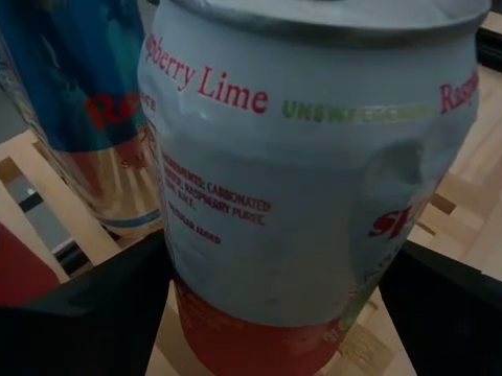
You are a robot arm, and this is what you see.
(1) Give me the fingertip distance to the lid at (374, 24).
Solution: Around 77 mm
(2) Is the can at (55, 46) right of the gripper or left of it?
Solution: Left
